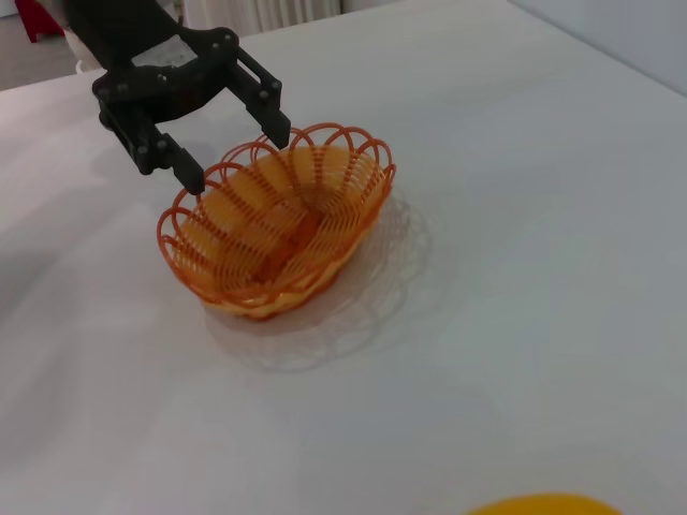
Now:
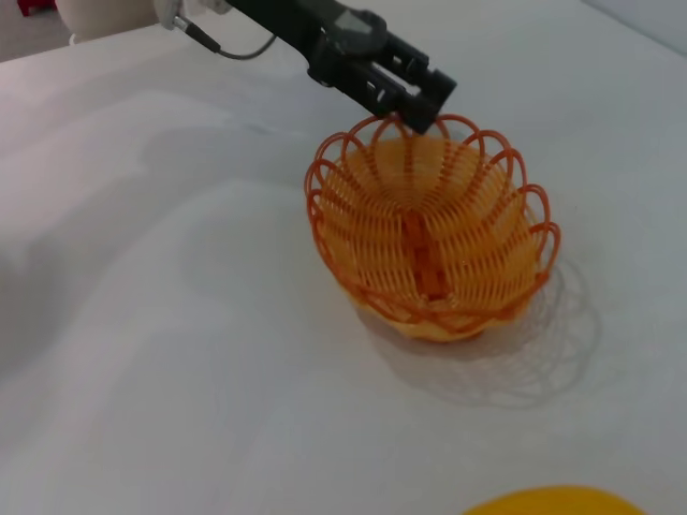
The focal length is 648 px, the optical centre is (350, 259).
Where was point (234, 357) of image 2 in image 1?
[239, 373]
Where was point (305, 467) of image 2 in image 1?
[306, 479]
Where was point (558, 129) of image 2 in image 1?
[552, 159]
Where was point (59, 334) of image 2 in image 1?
[70, 349]
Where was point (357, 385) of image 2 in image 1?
[357, 401]
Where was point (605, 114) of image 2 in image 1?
[597, 146]
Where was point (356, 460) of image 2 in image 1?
[355, 473]
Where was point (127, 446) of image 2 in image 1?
[135, 457]
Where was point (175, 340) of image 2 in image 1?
[182, 356]
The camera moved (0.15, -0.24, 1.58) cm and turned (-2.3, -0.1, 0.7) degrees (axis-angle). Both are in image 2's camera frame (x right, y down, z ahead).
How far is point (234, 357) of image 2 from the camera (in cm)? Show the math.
Same point in image 1: (239, 373)
Lens distortion: small
With the camera's turn undone = (239, 373) rotated by (2.3, 0.1, -0.7) degrees = (242, 348)
Disparity in y = 348 - 357 = -9 px, too small to triangulate
Depth by eye ≈ 33.3 cm
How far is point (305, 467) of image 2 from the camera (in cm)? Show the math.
Same point in image 1: (306, 479)
Lens distortion: small
With the camera's turn undone = (306, 479) rotated by (2.3, 0.1, -0.7) degrees = (310, 451)
Disparity in y = 451 - 467 = -16 px
Pixels from centre = 451 - 259 = 192 px
Depth = (focal length × move down - pixels from centre × move ahead) / disparity = (648 × (-0.24) - 192 × 1.58) / (-16) = (-155.52 - 303.36) / (-16) = -458.88 / (-16) = 28.7 cm
